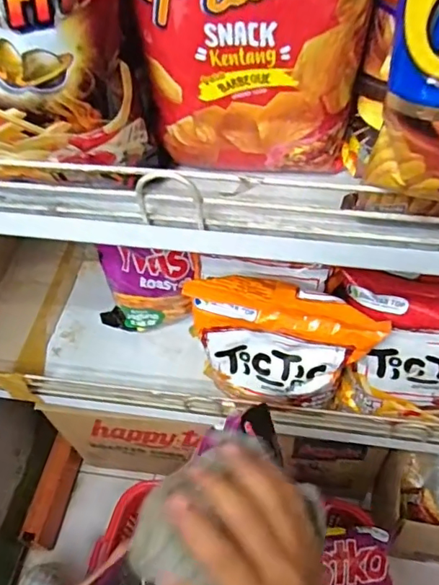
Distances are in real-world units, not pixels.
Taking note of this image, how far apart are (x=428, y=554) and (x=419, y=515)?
60 mm

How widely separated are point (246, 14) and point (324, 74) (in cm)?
5.9

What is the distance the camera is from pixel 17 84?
0.30m

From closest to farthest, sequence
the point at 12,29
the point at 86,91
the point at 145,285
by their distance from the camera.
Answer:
the point at 12,29
the point at 86,91
the point at 145,285

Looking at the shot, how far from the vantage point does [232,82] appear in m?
0.33

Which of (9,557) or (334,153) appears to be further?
(9,557)

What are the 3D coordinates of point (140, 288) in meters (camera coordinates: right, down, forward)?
(-0.091, -0.002, 0.608)

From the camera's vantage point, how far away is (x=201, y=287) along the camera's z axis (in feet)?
1.49

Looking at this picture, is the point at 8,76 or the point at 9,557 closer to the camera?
the point at 8,76

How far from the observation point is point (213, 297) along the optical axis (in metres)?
0.45

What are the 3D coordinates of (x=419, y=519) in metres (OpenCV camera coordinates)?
(0.323, 0.366, 0.781)

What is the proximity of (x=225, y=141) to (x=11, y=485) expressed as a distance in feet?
2.31

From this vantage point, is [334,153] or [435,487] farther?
[435,487]

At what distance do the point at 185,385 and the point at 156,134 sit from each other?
33.6cm

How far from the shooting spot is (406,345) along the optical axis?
462 millimetres

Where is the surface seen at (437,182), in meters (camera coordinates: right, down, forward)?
(0.120, -0.058, 0.286)

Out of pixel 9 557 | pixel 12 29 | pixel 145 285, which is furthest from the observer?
pixel 9 557

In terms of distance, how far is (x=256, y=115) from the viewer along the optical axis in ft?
1.15

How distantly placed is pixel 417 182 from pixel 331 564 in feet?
1.64

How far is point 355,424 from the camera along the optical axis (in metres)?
0.57

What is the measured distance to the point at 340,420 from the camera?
1.889 feet

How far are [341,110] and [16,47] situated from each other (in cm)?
19.8

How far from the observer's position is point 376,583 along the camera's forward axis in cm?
58.9
